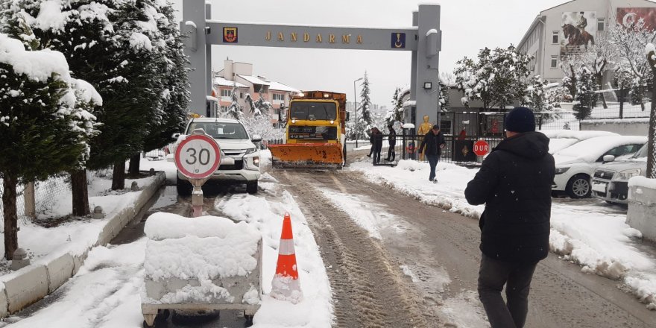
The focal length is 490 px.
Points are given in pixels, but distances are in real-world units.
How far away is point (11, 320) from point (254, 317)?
2.13 metres

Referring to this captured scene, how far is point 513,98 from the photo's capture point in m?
33.6

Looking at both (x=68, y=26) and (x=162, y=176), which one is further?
(x=162, y=176)

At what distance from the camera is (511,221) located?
348 cm

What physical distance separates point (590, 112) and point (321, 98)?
1335 cm

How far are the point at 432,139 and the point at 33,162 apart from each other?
11738 mm

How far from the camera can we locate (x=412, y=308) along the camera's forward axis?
16.0 ft

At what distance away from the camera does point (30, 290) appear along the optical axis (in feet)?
15.7

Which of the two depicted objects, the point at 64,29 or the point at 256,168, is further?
the point at 256,168

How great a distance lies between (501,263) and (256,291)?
6.50 feet

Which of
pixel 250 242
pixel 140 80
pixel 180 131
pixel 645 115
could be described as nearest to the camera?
pixel 250 242

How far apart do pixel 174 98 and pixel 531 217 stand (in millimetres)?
12911

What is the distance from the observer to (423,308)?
4.91 metres

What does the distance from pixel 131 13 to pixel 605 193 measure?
10220 mm

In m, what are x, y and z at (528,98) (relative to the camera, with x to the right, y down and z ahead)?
(14.13, -4.60, 34.94)

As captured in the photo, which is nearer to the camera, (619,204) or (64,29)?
(64,29)

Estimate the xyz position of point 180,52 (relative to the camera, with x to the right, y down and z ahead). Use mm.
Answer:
(-4267, -3230, 14344)

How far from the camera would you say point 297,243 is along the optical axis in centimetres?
707

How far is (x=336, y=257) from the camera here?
664 centimetres

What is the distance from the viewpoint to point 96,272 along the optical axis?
5832 millimetres

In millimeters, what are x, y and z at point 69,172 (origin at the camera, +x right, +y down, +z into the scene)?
(-3350, 111, 6418)

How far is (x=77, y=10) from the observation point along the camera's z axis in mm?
7418

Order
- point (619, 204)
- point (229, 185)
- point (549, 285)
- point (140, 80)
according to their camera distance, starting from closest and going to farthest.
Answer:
point (549, 285)
point (140, 80)
point (619, 204)
point (229, 185)
